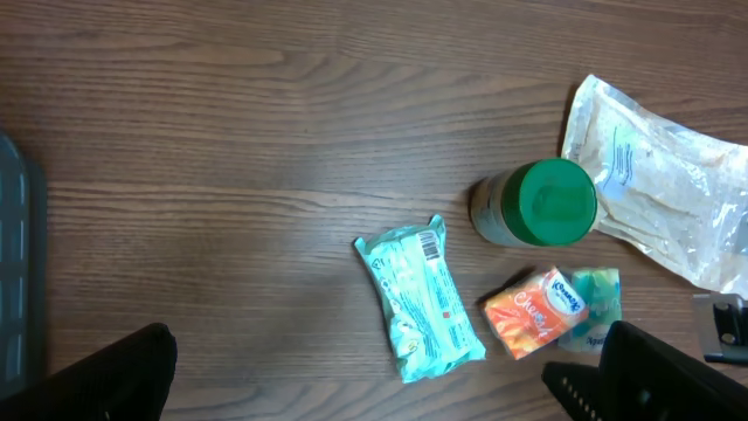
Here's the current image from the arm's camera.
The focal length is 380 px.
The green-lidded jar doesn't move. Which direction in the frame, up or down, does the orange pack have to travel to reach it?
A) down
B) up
B) up
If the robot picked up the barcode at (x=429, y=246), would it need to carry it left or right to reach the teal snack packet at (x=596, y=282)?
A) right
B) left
A) right
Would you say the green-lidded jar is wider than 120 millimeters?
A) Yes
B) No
B) No
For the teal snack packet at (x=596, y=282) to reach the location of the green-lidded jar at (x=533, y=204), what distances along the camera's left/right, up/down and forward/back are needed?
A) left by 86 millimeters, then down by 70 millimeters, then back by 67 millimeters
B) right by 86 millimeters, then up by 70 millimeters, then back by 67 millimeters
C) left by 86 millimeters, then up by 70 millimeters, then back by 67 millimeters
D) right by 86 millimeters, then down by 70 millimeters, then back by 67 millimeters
C) left by 86 millimeters, then up by 70 millimeters, then back by 67 millimeters
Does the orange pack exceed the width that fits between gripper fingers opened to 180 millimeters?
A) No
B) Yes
A) No
